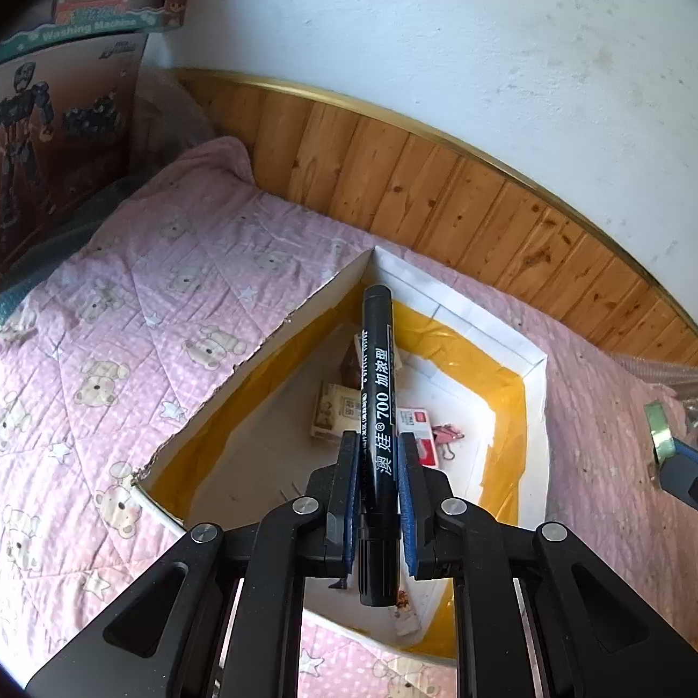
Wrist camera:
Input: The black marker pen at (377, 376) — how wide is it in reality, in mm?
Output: 13 mm
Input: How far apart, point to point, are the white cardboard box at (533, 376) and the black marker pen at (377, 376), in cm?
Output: 26.0 cm
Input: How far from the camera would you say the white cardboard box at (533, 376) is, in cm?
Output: 32.8 cm
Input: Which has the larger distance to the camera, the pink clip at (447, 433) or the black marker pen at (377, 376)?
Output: The pink clip
